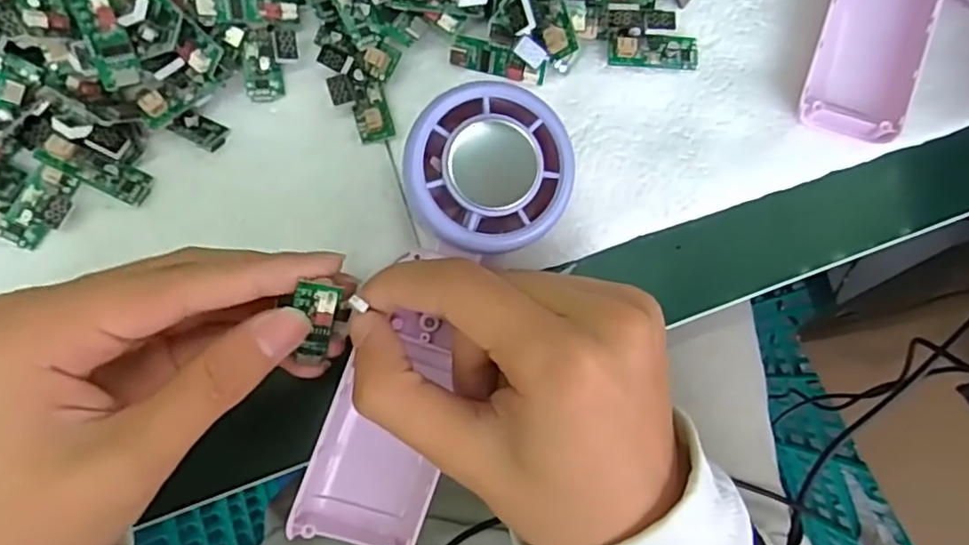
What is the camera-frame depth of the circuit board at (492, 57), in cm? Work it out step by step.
Opposite edges: (450, 48), (546, 72)
Real size across the line of sight ≈ 4.1 cm
Apparent size = √((546 - 450)² + (72 - 48)²) = 99 px
Focal length ≈ 660 px
Distance = focal length · real size / apparent size = 660 · 4.1 / 99 = 27.3 cm
